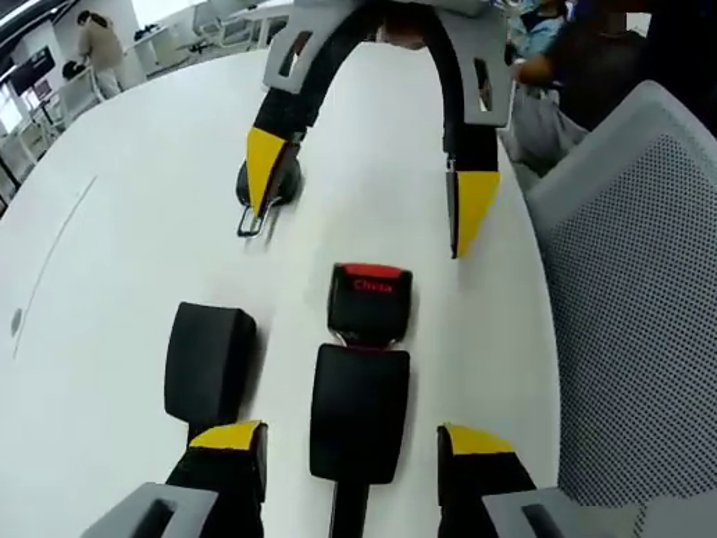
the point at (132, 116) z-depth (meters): 0.377
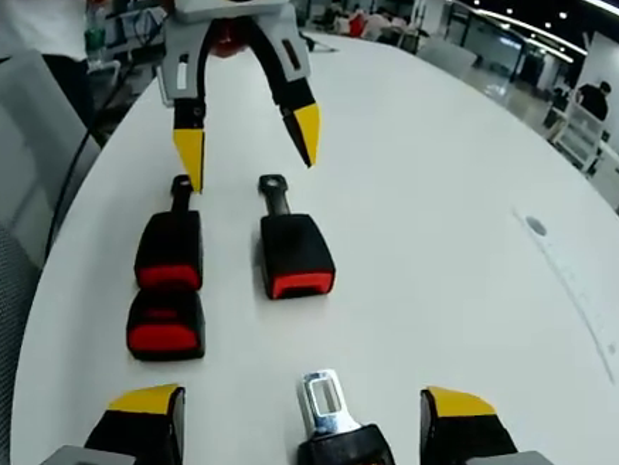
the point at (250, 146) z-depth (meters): 0.382
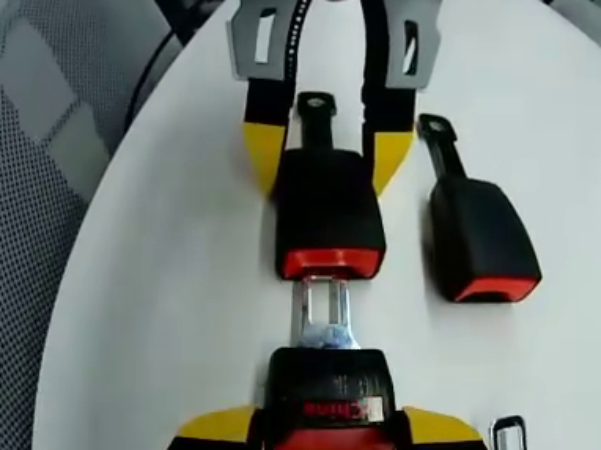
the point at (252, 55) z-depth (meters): 0.140
